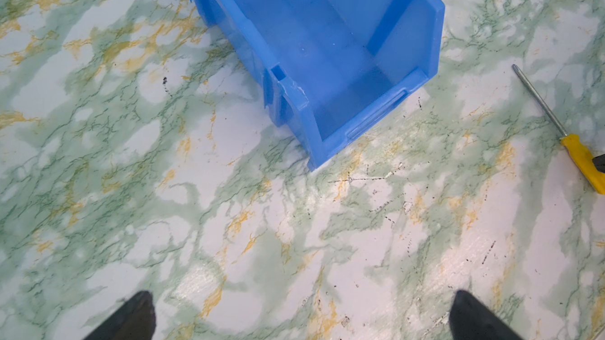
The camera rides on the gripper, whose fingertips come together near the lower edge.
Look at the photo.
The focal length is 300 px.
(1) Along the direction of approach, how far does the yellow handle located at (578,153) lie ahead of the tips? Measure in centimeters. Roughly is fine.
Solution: Approximately 23 centimeters.
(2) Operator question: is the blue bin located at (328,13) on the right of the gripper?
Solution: Yes.
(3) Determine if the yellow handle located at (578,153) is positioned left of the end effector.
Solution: No.
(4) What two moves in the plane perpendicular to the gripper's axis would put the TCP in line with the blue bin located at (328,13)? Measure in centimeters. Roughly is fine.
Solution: Right: 4 centimeters, up: 5 centimeters.
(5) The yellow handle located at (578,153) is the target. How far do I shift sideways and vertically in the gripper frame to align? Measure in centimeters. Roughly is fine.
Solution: Right: 32 centimeters, down: 9 centimeters.
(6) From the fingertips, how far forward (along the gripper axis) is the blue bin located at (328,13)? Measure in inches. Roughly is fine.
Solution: Approximately 13 inches.
